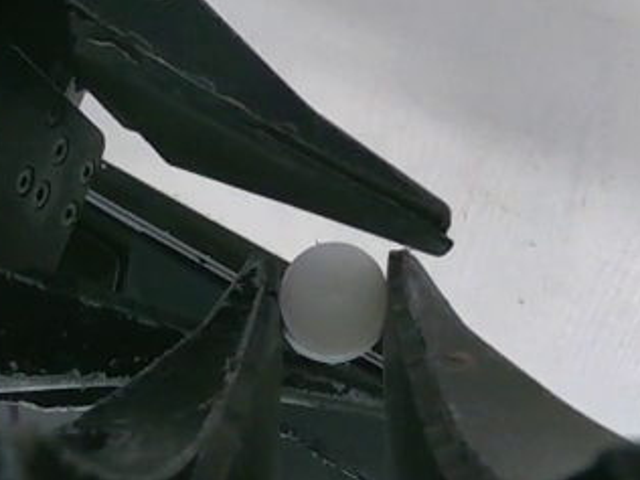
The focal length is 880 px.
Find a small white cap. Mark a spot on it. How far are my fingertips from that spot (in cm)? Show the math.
Where the fingertips would meet: pixel (336, 271), depth ≈ 14.9 cm
Small white cap: pixel (333, 278), depth ≈ 12.6 cm
Ahead = object depth - fingertip depth = 12.6 - 14.9 = -2.3 cm
Right of the fingertips ≈ 0.0 cm
Down from the fingertips ≈ -0.2 cm
Total distance = √(ahead² + right² + down²) = √((-2.3)² + 0.0² + (-0.2)²) = 2.3 cm
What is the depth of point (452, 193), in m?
0.419
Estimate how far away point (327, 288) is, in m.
0.123
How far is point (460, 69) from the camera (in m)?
0.406
